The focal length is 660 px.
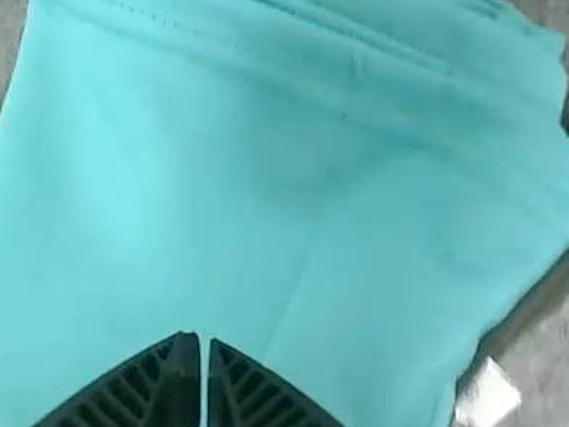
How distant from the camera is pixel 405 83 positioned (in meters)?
0.167

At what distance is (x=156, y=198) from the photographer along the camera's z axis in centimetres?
16.9

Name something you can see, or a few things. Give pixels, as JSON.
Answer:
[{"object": "teal shirt", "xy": [247, 189]}]

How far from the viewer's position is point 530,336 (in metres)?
0.260

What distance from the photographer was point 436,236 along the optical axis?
6.65 inches

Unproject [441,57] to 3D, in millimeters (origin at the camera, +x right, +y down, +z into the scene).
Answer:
(38, -38, 165)

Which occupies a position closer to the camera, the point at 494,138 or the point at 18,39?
the point at 494,138

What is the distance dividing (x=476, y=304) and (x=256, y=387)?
0.253 ft

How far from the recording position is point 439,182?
169mm

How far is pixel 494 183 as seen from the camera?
169mm

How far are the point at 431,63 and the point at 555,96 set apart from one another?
3.0 cm

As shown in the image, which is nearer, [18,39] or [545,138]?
[545,138]

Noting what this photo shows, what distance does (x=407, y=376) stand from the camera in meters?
0.168

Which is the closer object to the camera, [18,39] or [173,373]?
[173,373]

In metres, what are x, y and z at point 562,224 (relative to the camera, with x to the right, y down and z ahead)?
(0.067, 0.003, 0.167)

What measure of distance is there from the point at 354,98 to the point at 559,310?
14.1 cm

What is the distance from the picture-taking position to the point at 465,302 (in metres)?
0.170

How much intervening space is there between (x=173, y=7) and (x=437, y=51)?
0.065m
